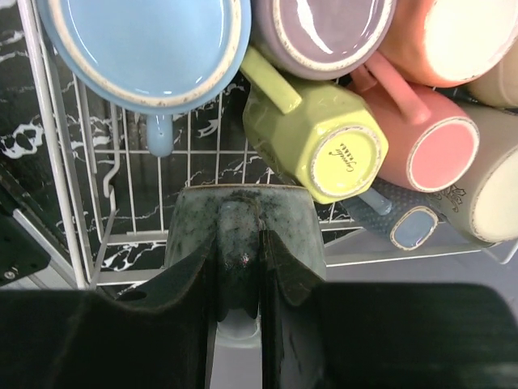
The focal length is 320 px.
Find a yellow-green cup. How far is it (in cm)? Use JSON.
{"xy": [324, 138], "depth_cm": 18.4}
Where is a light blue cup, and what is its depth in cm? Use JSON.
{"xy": [146, 49], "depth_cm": 16.2}
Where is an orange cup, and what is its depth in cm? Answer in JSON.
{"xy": [453, 36], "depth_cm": 19.4}
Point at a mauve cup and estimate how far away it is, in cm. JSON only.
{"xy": [324, 29], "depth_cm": 17.7}
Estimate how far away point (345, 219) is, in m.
0.423
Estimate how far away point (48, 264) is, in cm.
35.6
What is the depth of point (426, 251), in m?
0.338
